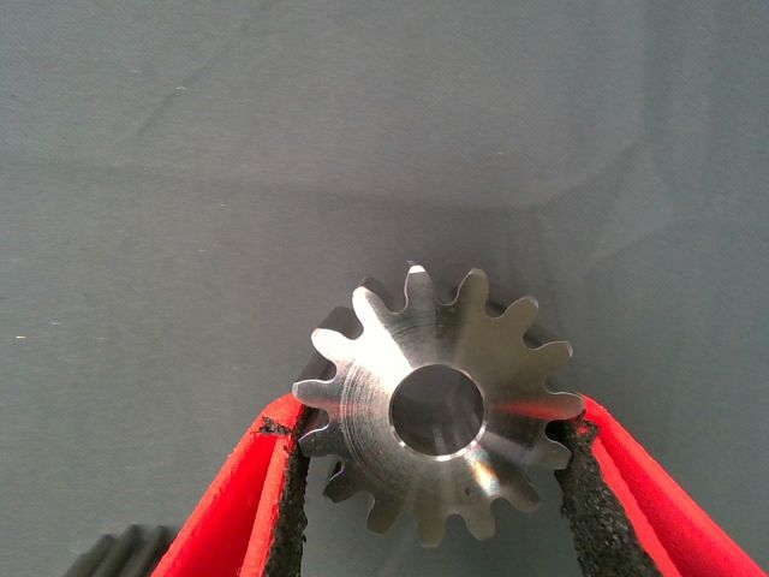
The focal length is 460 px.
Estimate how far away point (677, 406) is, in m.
0.153
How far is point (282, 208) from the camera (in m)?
0.139
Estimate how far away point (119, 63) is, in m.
0.136
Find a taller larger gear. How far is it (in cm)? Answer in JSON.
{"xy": [454, 335], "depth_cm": 7.7}
